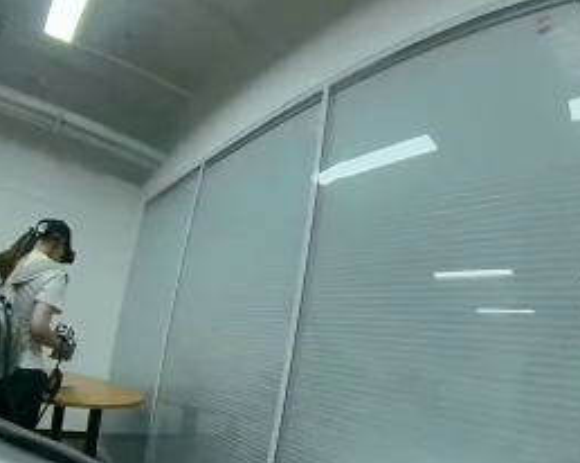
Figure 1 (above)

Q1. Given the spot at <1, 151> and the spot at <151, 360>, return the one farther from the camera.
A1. I'd go with the spot at <1, 151>.

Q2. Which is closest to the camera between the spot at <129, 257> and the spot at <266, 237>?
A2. The spot at <266, 237> sits closer.

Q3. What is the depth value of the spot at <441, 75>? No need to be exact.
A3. The spot at <441, 75> sits about 1.2 meters away.

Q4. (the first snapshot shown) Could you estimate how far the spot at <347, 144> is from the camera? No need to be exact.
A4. Close to 1.4 meters.

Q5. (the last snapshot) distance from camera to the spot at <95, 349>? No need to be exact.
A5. It's roughly 2.5 meters from the lens.

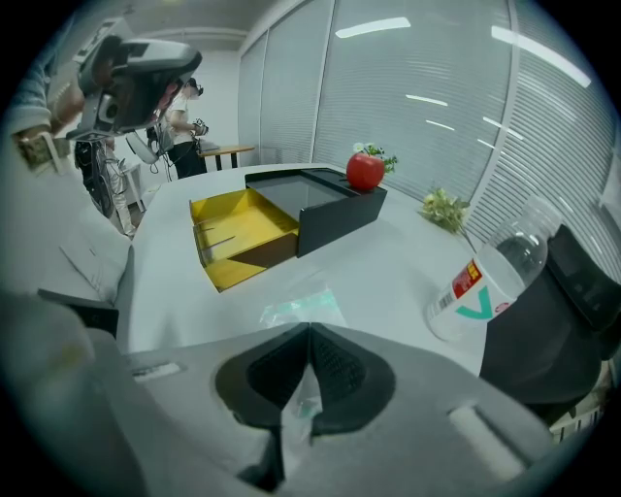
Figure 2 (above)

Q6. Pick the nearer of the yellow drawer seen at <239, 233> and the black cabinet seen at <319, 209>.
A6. The black cabinet is in front.

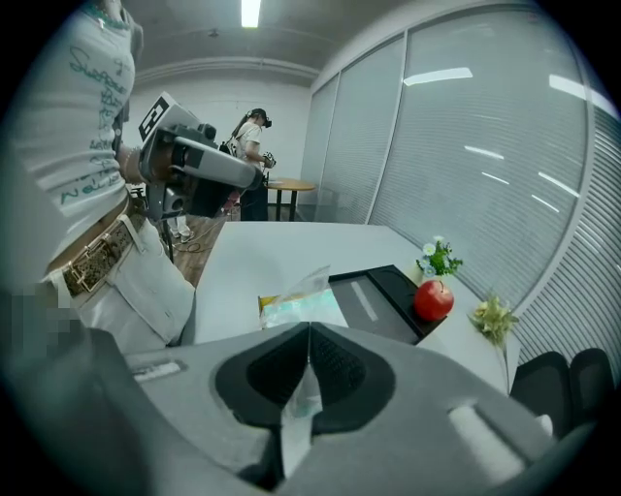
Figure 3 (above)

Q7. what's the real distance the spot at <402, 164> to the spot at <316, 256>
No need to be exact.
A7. About 0.9 meters apart.

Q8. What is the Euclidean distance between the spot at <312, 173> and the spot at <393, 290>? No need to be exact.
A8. It comes to 2.3 meters.

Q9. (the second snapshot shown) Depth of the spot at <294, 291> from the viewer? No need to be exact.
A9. The depth is 0.2 meters.

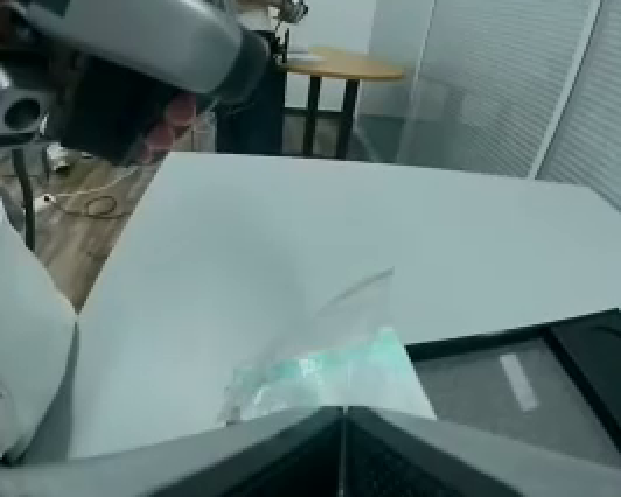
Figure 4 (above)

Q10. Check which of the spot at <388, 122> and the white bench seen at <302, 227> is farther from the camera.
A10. The more distant is the spot at <388, 122>.

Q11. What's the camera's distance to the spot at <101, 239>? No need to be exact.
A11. About 1.5 meters from the camera.

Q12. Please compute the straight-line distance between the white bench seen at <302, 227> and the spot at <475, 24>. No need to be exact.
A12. My estimate is 1.4 meters.

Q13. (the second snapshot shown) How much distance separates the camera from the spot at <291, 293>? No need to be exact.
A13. Around 0.2 meters.

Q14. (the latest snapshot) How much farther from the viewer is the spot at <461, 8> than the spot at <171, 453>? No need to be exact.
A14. Just about 1.2 meters.

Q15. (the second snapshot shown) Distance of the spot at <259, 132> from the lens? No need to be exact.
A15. It's about 1.6 meters away.

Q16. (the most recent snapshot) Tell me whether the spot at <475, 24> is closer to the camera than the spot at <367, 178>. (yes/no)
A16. no

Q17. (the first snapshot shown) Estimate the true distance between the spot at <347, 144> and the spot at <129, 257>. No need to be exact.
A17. The distance is about 2.3 meters.

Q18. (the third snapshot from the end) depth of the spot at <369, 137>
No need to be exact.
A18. Roughly 0.7 meters.

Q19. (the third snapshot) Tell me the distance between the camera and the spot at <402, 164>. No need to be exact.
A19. 0.8 meters or so.

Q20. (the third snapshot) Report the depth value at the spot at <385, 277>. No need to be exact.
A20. Approximately 0.4 meters.

